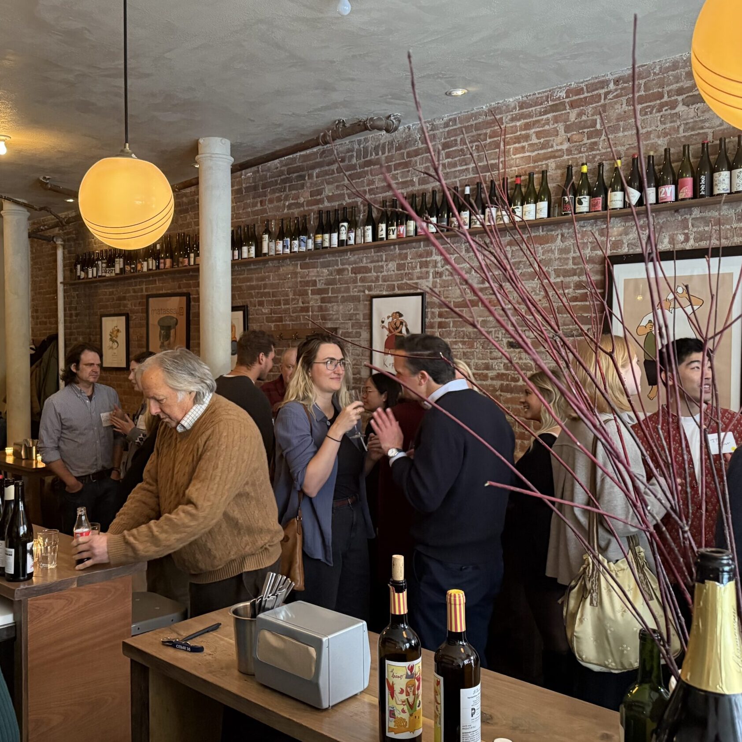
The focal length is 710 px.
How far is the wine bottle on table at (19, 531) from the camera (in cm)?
242.6
